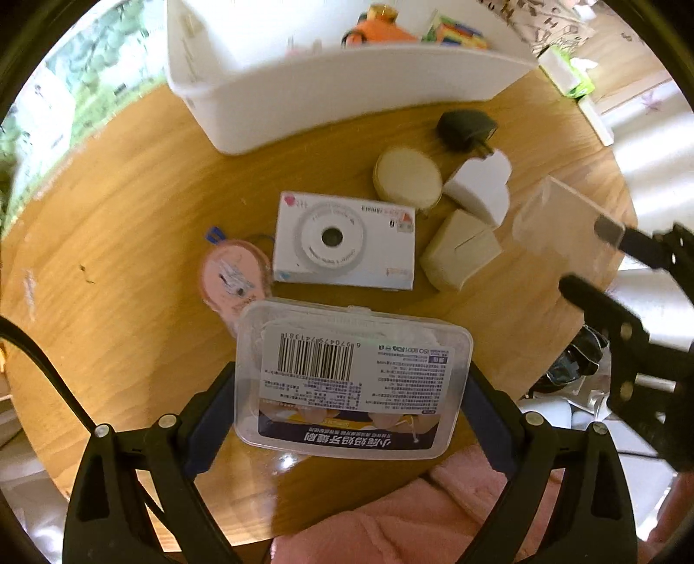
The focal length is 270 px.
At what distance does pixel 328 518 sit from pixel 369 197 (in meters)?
0.258

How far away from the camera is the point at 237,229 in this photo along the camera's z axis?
6.37 inches

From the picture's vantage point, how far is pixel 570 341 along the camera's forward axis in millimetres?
217

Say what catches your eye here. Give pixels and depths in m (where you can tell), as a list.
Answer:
- clear plastic box [353, 377]
- table [130, 260]: 0.146 m

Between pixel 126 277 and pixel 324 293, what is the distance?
14.9 centimetres

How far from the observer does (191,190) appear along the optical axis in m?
0.155

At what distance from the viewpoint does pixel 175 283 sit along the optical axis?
15.3 centimetres

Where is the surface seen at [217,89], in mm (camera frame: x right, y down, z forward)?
(-53, -82, 76)

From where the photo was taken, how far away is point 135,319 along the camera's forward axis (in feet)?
0.479

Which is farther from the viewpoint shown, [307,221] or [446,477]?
[446,477]

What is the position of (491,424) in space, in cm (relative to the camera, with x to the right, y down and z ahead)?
(4.8, 4.5, 7.2)

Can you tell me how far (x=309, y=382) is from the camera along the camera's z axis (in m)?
0.087

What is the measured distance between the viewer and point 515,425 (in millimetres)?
63

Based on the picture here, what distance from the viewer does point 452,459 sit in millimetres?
184

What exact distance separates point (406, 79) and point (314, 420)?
0.181 metres

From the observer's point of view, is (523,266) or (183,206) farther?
(523,266)

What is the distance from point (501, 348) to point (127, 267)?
0.304 meters

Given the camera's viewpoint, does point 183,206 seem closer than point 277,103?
No
